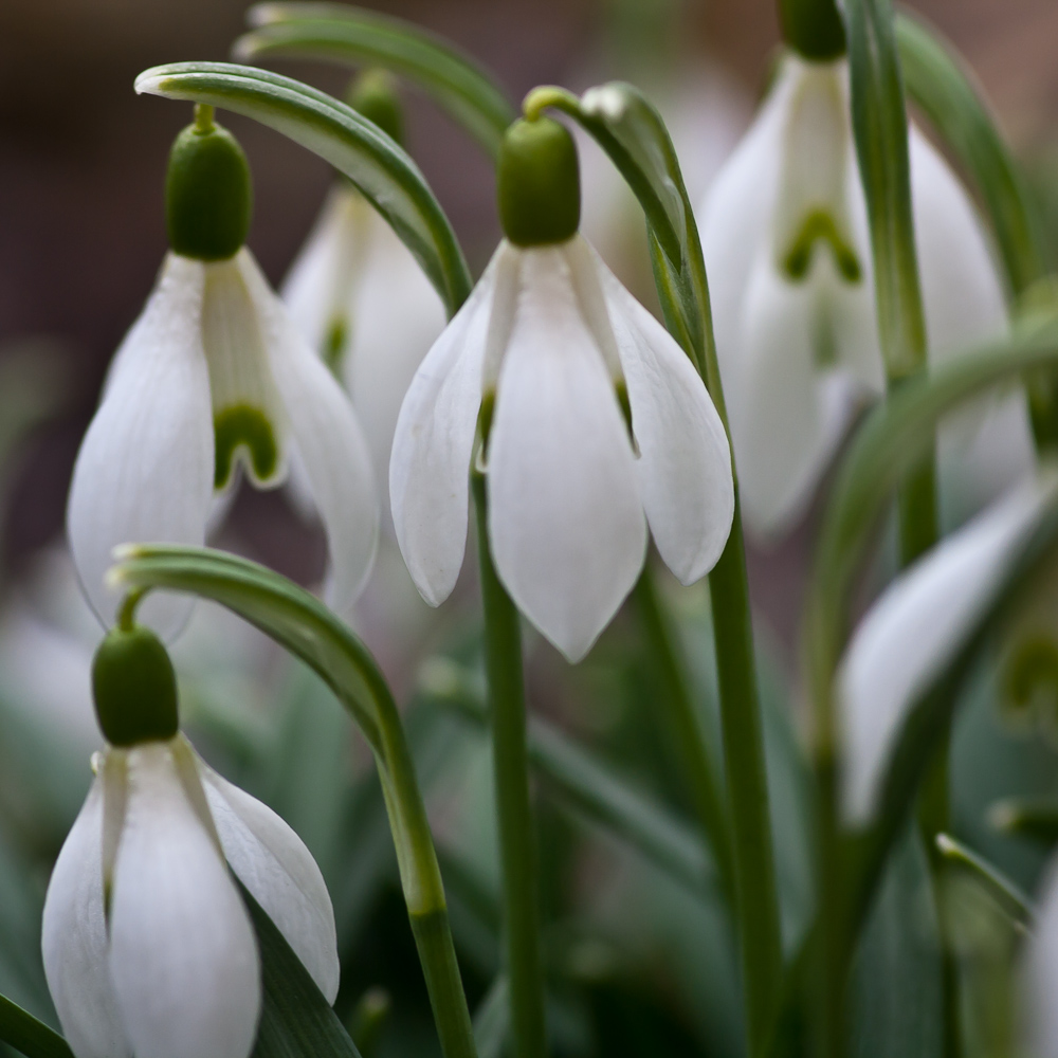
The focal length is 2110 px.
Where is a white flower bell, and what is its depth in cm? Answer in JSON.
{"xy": [559, 423], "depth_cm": 11.0}
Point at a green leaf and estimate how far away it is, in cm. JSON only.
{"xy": [335, 148], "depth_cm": 12.2}
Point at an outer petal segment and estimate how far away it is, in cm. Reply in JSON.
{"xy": [561, 467], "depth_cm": 10.9}
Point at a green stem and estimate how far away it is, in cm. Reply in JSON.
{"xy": [686, 729], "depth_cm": 16.2}
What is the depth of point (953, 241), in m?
0.144
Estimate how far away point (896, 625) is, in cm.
11.1
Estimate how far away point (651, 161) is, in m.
0.111
